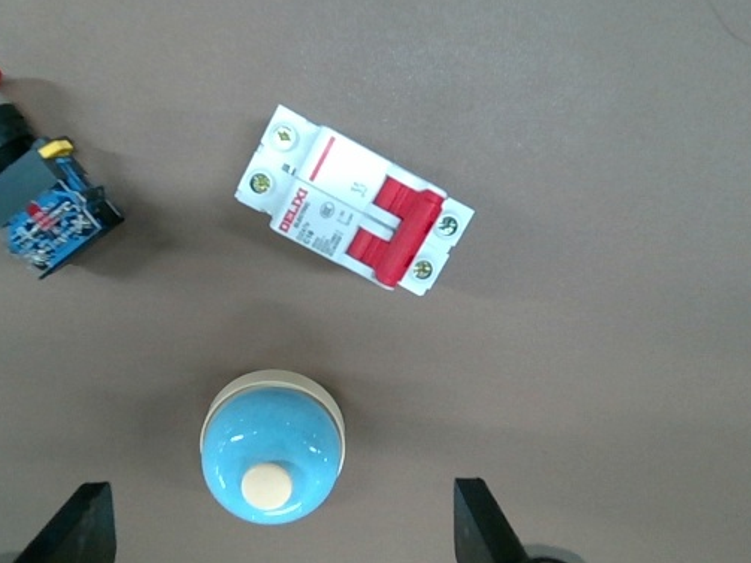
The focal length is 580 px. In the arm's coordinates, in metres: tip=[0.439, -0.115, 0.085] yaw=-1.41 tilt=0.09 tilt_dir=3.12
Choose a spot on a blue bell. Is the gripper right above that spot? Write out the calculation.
Blue bell: at (273, 448)
Going straight down, the gripper lands at: (297, 380)
Error right in the picture ≈ -0.008 m
Error up in the picture ≈ -0.020 m
Picture right, in the arm's axes = (cos(yaw), sin(yaw)) = (cos(-1.41), sin(-1.41)) = (0.160, -0.987)
Picture up, in the arm's axes = (-sin(yaw), cos(yaw)) = (0.987, 0.160)
Move = error right × picture right + error up × picture up = -0.008 × (0.160, -0.987) + (-0.020) × (0.987, 0.160) = (-0.021, 0.005) m
Target = tip + move = (0.439, -0.115) + (-0.021, 0.005) = (0.418, -0.110) m
Distance to move = √((-0.021)² + 0.005²) = 0.022 m
Lined up (within 0.02 m)? 0.022 ≥ 0.02, so no
